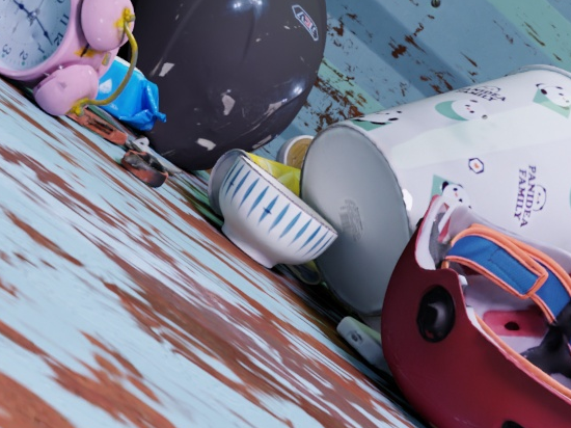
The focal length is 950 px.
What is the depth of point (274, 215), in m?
0.833
